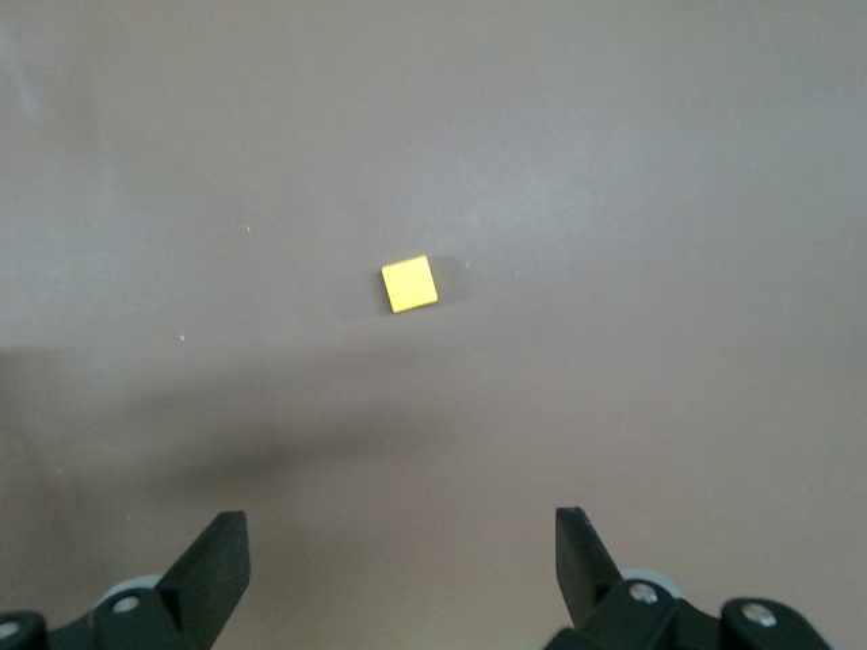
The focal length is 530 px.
How much up-down offset separates the yellow block at (411, 287) from the TCP's approach line in the tool frame? Write numbers in words.
Five centimetres up.
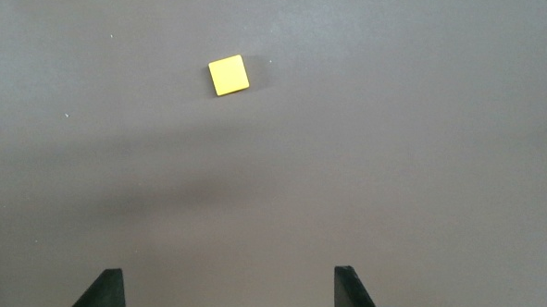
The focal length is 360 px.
How much up-down offset separates the yellow block at (229, 74) from the TCP's approach line in the tool frame? Write numbers in words.
Twelve centimetres up.
